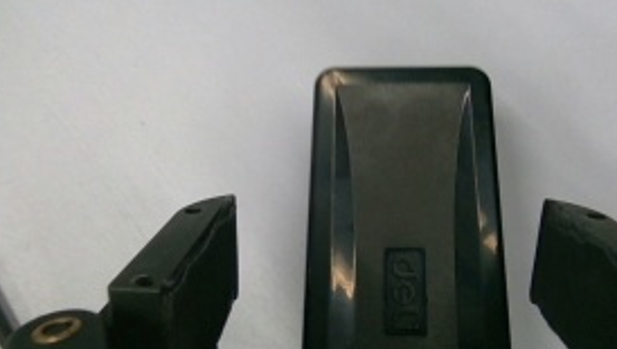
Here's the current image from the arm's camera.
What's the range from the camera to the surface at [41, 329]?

0.066 meters.

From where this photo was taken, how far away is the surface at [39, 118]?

0.181 meters.

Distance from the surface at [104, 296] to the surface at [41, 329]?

0.094 meters.

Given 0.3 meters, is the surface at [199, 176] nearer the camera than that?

Yes.

